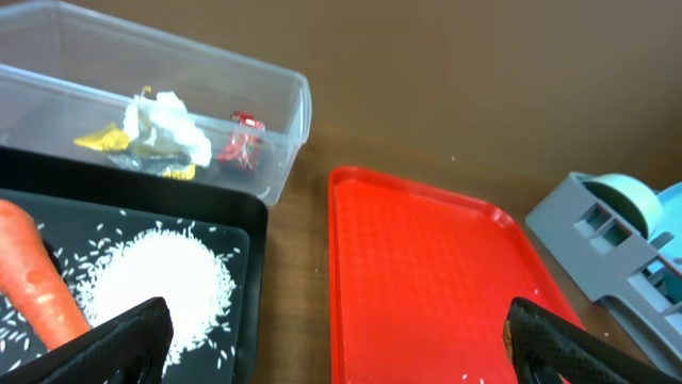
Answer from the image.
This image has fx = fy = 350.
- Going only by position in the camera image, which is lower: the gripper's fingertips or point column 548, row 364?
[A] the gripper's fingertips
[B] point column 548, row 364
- B
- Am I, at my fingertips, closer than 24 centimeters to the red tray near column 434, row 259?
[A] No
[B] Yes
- A
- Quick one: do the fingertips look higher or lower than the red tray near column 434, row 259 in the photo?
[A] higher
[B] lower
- B
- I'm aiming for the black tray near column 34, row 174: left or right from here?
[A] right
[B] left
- B
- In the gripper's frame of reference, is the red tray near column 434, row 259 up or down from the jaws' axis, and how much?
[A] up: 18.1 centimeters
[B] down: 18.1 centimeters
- B
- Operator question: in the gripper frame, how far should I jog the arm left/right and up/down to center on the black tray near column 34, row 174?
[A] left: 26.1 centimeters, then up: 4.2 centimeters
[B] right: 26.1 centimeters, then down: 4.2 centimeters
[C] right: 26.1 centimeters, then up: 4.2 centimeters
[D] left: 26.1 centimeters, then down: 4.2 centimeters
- D
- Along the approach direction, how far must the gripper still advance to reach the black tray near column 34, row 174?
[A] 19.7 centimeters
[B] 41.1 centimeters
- A
